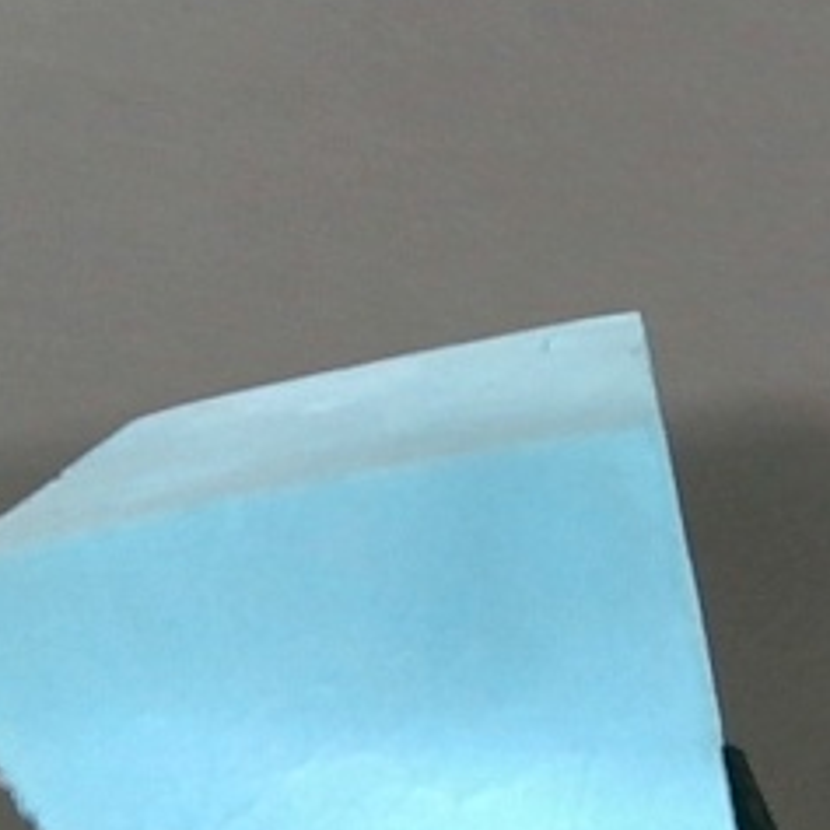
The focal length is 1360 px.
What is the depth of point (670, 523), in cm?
10.5
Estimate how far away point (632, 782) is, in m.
0.11
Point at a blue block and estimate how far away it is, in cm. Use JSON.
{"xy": [337, 684], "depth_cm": 10.7}
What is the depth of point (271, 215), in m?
0.25
